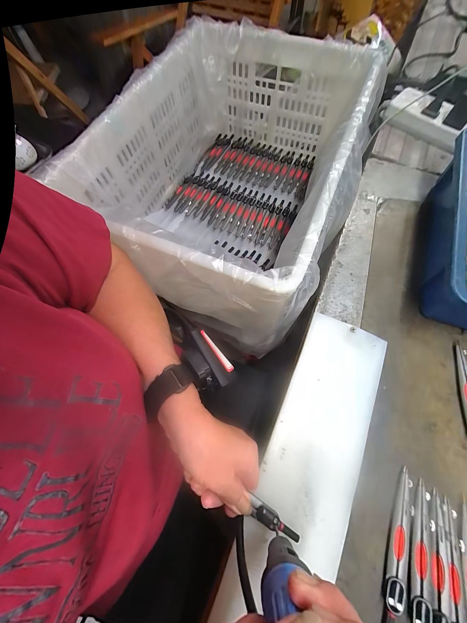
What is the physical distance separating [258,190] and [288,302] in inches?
14.52

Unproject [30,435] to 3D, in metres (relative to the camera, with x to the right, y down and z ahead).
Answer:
(-0.116, 0.071, 0.135)

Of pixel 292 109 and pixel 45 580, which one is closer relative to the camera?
pixel 45 580

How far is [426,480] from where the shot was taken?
246 mm

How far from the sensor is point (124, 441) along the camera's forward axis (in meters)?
0.201

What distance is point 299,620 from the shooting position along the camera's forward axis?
97 millimetres

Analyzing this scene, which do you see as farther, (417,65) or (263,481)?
(417,65)

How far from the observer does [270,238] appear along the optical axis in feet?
1.543

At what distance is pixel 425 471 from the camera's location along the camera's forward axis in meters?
0.250

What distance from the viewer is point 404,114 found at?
0.420 metres

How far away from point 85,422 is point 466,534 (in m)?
0.356

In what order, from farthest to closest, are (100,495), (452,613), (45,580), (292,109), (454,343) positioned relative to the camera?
(292,109) → (454,343) → (452,613) → (100,495) → (45,580)

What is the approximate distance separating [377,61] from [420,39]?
0.414 m

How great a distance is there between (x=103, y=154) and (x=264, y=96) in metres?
0.357

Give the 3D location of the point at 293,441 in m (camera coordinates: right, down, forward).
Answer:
(0.065, 0.140, 0.256)

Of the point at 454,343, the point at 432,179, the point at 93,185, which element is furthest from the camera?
the point at 432,179

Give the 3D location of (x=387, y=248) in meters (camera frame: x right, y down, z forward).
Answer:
(0.230, -0.094, 0.352)

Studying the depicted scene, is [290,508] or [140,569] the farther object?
[140,569]

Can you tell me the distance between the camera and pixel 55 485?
5.66 inches

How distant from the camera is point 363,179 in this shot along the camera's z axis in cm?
40.2

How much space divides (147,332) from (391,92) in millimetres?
661

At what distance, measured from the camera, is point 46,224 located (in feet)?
0.605

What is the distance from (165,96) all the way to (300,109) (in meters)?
0.265
